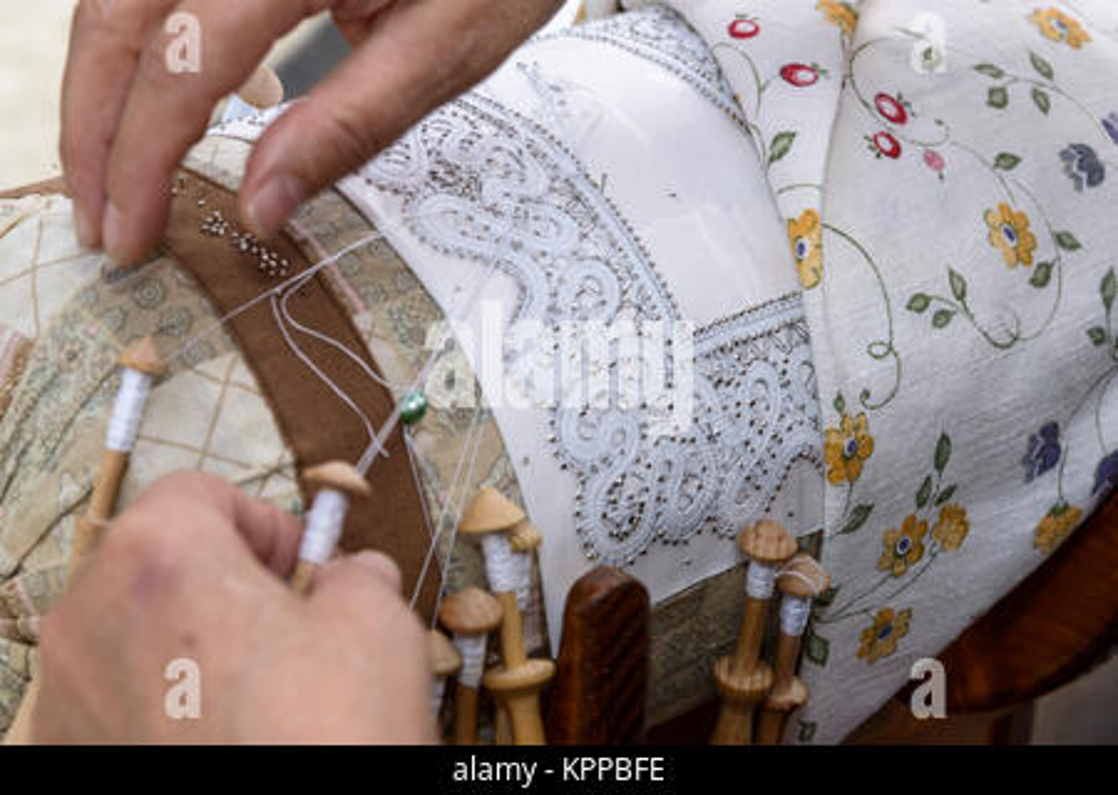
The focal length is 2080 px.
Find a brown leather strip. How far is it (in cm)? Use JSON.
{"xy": [296, 381], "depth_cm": 50.5}
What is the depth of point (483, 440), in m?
0.52
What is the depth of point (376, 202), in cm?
54.4
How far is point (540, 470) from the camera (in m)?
0.52
